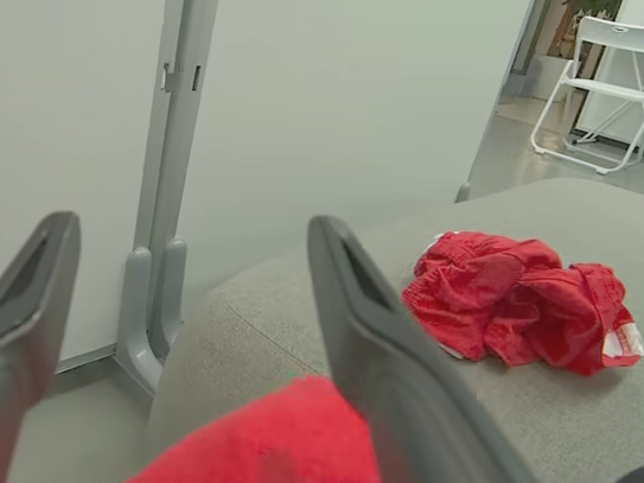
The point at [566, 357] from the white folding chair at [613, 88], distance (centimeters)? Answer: Looks like 352.2 cm.
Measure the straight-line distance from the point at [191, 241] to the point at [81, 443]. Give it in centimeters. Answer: Approximately 34.2 cm.
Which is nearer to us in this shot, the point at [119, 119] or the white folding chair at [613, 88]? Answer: The point at [119, 119] is closer.
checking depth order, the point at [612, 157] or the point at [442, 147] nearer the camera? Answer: The point at [442, 147], I think.
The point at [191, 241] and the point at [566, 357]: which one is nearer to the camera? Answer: The point at [566, 357] is closer.
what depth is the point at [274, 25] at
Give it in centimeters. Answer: That's 83.0 cm.
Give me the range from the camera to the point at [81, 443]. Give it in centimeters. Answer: Somewhere near 76.8 cm.
